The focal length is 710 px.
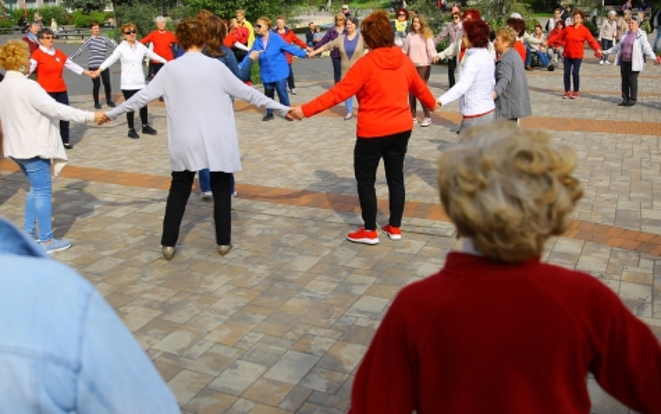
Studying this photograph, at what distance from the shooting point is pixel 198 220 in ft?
24.6

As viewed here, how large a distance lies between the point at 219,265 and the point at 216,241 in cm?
49

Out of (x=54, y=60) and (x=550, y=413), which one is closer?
(x=550, y=413)

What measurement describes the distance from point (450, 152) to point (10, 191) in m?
8.67

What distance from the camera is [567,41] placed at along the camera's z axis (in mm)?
15207

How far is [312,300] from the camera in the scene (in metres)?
5.33

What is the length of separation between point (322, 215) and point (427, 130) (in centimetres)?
515

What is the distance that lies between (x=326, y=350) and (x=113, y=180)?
571 centimetres

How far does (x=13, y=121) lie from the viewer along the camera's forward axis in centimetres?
604

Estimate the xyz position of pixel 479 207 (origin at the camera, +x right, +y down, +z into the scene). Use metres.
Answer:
(0.33, 0.00, 1.58)

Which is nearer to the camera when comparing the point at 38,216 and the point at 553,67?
the point at 38,216

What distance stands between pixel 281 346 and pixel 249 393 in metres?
0.59

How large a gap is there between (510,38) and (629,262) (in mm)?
3310

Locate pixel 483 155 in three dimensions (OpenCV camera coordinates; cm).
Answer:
(35, -12, 160)

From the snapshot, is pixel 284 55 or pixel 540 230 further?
pixel 284 55

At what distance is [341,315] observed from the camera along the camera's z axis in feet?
16.5

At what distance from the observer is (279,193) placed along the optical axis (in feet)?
27.7

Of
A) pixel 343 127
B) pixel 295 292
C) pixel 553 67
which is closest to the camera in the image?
pixel 295 292

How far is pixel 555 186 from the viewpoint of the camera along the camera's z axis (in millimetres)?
1583

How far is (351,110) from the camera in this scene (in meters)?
14.0

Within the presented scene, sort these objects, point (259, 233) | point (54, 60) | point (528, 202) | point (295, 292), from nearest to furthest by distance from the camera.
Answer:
point (528, 202)
point (295, 292)
point (259, 233)
point (54, 60)

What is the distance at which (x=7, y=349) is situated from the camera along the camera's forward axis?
1330 mm

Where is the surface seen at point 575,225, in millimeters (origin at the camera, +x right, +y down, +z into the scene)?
(2357, 172, 6790)
